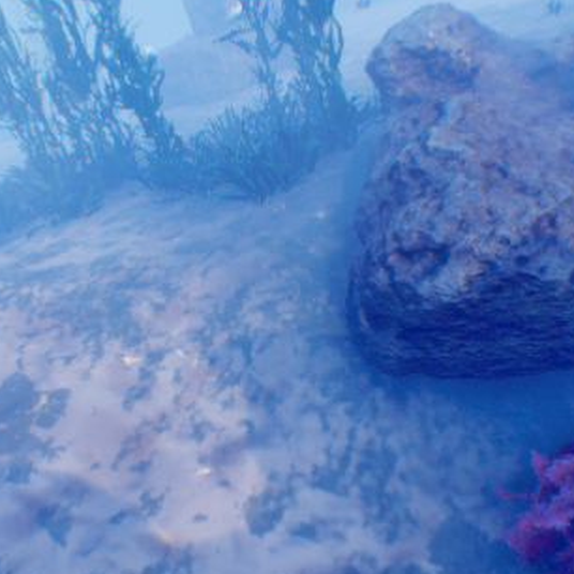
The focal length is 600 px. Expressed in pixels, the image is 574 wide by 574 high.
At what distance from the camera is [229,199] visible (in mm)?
10608

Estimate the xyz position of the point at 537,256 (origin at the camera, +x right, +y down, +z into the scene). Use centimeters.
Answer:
(243, -25, 623)

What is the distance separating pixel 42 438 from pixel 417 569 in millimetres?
4503

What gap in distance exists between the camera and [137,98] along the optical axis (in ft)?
38.8

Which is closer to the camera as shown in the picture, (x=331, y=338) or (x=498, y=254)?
(x=498, y=254)

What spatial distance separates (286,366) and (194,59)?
1695cm

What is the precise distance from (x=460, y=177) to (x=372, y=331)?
193 centimetres

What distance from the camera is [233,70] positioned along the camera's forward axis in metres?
21.3

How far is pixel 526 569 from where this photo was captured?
215 inches

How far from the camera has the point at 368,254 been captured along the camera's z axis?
23.9 ft

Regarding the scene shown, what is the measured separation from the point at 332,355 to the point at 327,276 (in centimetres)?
143

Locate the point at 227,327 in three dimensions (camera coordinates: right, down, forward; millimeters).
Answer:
(-800, 570, 7882)

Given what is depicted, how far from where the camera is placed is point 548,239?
20.9ft

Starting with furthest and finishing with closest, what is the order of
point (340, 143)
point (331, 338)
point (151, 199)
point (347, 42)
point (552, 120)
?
point (347, 42), point (151, 199), point (340, 143), point (552, 120), point (331, 338)

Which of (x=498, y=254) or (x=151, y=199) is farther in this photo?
(x=151, y=199)

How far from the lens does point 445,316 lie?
21.4 ft

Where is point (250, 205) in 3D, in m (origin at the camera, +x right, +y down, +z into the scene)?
(-0.66, -1.31, 10.48)

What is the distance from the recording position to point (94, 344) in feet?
25.8

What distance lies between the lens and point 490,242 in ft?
20.7

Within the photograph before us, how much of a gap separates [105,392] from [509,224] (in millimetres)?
4937

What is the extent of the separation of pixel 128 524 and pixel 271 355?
106 inches

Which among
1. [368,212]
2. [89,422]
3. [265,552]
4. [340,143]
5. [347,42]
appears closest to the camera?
[265,552]

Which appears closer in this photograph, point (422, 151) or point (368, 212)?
point (422, 151)
